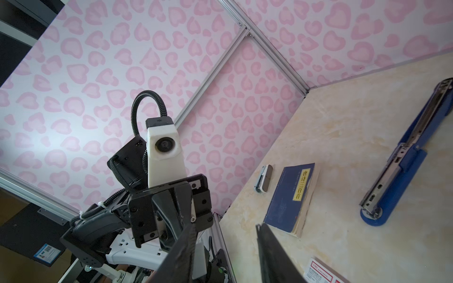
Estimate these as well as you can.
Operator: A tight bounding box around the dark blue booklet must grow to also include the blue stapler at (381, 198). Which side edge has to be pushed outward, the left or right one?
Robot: right
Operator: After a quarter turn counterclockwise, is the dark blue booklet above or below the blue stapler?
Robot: below
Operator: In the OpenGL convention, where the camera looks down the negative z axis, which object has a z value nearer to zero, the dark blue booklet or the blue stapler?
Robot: the blue stapler
